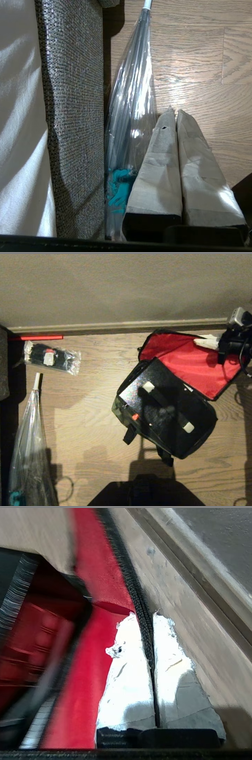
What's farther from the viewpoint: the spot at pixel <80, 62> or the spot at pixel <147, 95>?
the spot at pixel <147, 95>

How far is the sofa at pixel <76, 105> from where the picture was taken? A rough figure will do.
about 12 inches

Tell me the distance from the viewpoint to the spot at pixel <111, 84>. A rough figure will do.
about 22 inches

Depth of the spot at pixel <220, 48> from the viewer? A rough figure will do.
about 20 inches

